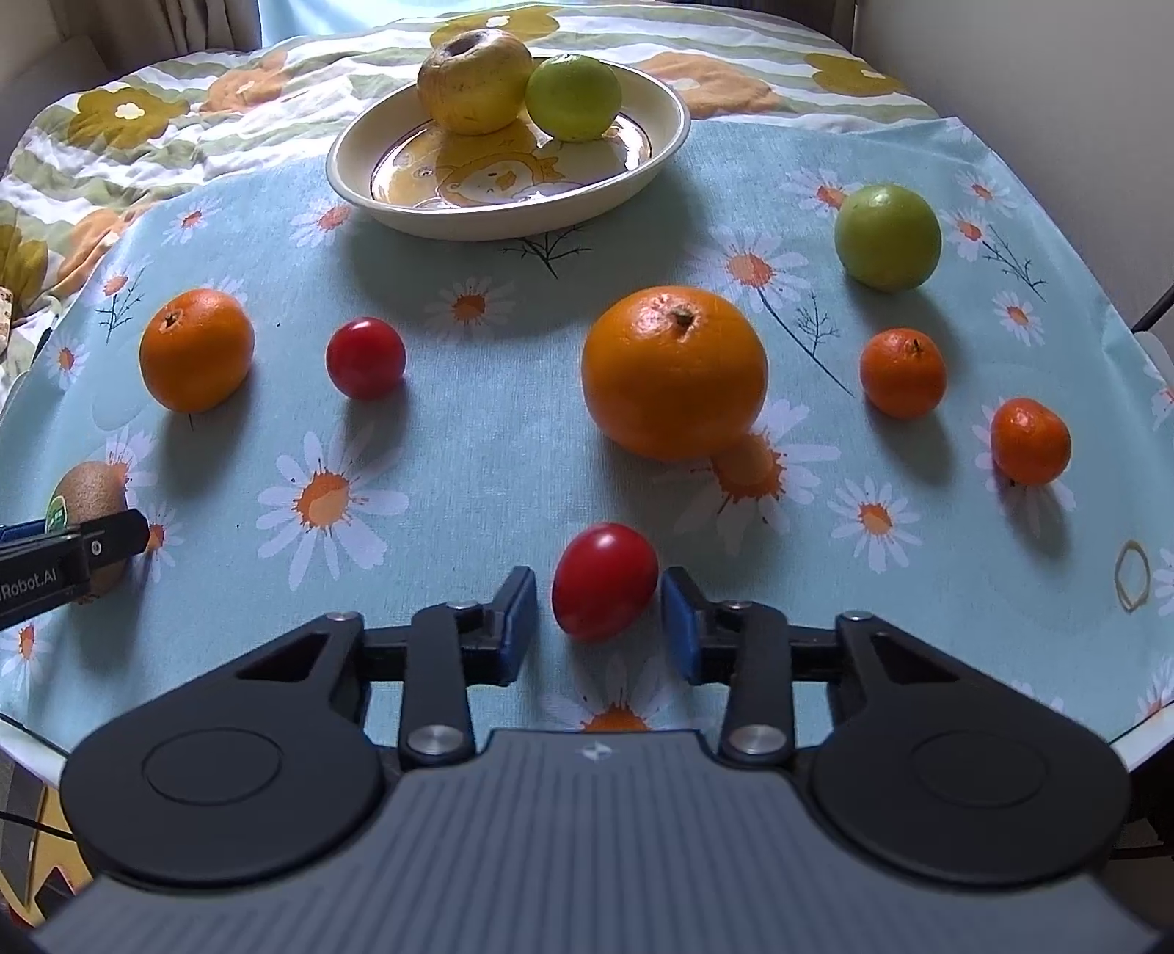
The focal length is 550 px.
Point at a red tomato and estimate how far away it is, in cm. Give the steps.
Location: (605, 574)
Opposite edges: (559, 624), (645, 538)
Apparent size = sqrt((645 - 559)**2 + (624 - 538)**2) = 122 px
Physical size ~ 3.1 cm
Depth = focal length * physical size / apparent size = 550 * 3.1 / 122 = 14.0 cm
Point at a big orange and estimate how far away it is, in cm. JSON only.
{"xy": [674, 365], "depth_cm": 15.3}
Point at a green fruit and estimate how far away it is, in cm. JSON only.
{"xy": [886, 230], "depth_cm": 20.0}
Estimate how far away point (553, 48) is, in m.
0.773
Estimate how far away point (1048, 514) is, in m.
0.171
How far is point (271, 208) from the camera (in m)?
0.278
